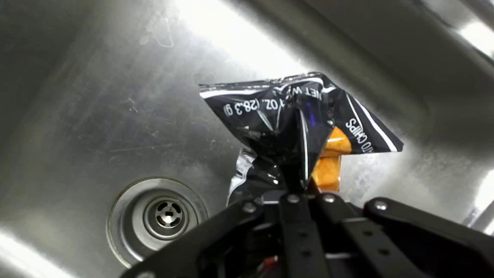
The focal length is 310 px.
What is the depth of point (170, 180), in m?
0.352
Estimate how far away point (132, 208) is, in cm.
36.5
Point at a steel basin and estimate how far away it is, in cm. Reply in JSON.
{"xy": [88, 119], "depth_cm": 33.8}
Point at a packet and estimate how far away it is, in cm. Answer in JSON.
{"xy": [282, 114], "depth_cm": 14.9}
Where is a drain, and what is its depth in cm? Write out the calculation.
Position in the image: (158, 209)
Endpoints: (108, 240), (190, 189)
Apparent size = √((190 − 108)² + (240 − 189)²) = 97 px
Physical size ≈ 11.2 cm
Distance = focal length × physical size ÷ apparent size = 310 × 11.2 ÷ 97 = 35.8 cm
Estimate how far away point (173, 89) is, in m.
0.335
